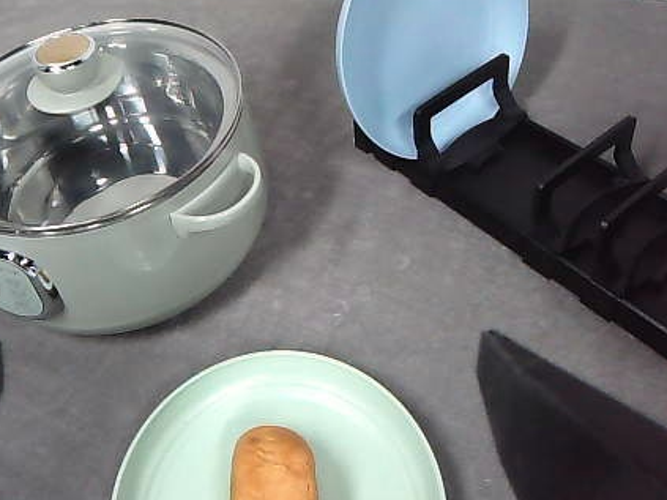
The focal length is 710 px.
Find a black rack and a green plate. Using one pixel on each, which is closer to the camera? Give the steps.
Black rack: pixel (571, 215), depth ~ 55.1 cm
Green plate: pixel (379, 475), depth ~ 44.6 cm
Compare the depths: 44.6 < 55.1
Answer: green plate
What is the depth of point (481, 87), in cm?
62.5
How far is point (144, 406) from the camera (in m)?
0.51
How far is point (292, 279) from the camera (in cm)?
57.1
